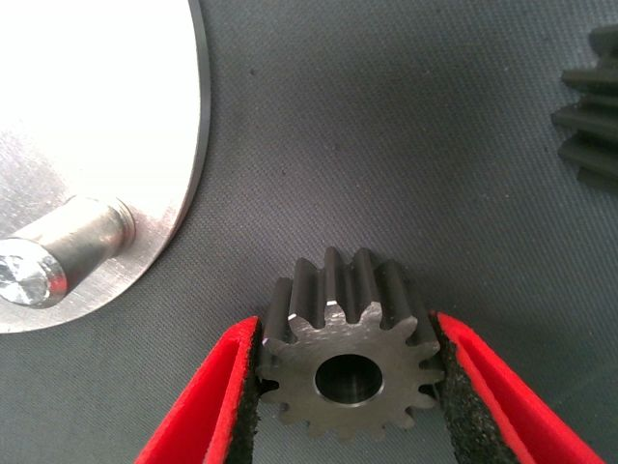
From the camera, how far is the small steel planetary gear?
78 mm or so.
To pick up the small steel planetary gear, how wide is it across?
Just about 37 mm.
